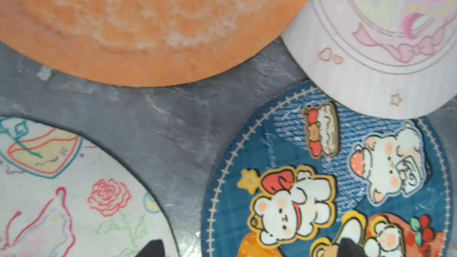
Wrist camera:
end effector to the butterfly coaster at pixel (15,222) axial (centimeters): 2.4
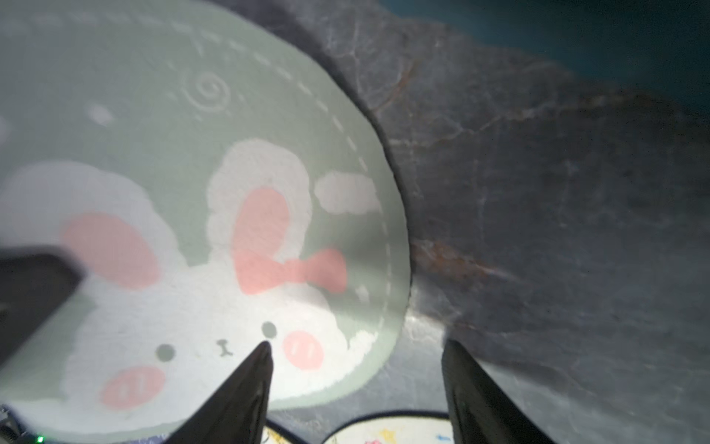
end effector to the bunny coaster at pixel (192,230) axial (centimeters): 2.4
